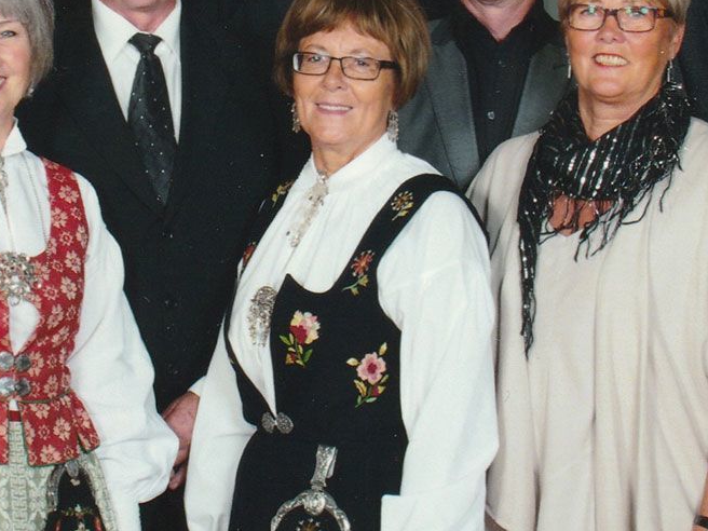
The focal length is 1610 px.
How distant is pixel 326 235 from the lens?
2346mm

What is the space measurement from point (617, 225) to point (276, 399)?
56 cm

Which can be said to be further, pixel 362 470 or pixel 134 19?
pixel 134 19

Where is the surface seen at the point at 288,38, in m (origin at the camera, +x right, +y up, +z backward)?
(-0.10, 0.34, -2.43)

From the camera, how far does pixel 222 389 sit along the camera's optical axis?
2463 millimetres

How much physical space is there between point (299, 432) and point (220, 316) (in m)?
0.49

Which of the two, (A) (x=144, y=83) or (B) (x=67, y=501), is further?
(A) (x=144, y=83)

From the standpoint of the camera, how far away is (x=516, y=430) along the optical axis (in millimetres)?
2424

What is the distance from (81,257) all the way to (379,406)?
489mm

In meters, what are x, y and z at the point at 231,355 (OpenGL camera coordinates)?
(-0.18, -0.14, -2.41)

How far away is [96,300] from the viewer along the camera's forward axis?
2.41 metres

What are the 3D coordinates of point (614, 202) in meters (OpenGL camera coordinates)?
(0.38, 0.09, -2.41)

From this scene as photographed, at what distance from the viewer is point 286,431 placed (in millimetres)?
2324

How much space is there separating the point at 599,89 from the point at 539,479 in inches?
23.1

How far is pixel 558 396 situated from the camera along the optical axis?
2.40 meters

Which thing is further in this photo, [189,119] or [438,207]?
[189,119]

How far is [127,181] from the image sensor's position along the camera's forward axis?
8.82 feet

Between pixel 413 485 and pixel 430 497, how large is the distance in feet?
0.10

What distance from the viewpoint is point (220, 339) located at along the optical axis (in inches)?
98.1

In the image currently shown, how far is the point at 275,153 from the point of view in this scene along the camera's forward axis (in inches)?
111

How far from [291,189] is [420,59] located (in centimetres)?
28
